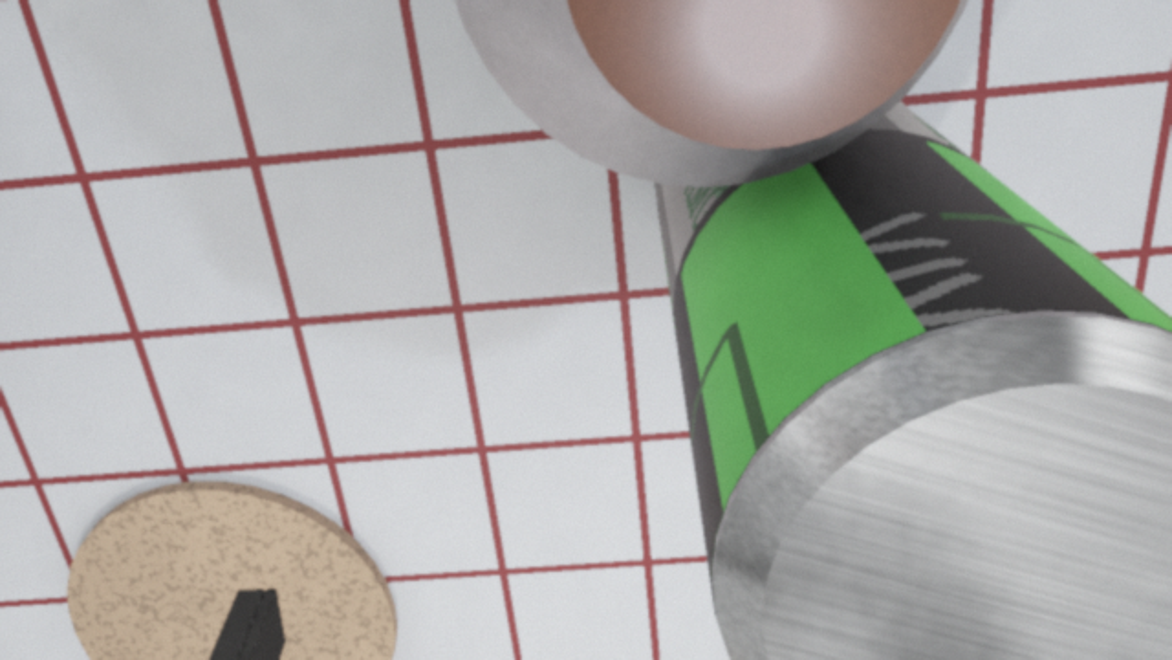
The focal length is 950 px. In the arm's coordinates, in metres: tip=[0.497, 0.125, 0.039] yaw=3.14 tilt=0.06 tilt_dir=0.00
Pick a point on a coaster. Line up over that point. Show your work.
Coaster: pixel (217, 547)
Where the gripper would land: (576, 315)
Gap right in the picture ≈ -0.094 m
Gap up in the picture ≈ -0.064 m
Picture right, in the arm's axes = (cos(yaw), sin(yaw)) = (cos(3.14), sin(3.14)) = (-1.000, 0.002)
Picture up, in the arm's axes = (-sin(yaw), cos(yaw)) = (-0.002, -1.000)
Move = gap right × picture right + gap up × picture up = -0.094 × (-1.000, 0.002) + (-0.064) × (-0.002, -1.000) = (0.094, 0.064) m
Target = tip + move = (0.497, 0.125) + (0.094, 0.064) = (0.591, 0.189) m
Length of the move = √(0.094² + 0.064²) = 0.114 m
Lined up to begin with (within 0.02 m)? 0.114 ≥ 0.02, so no
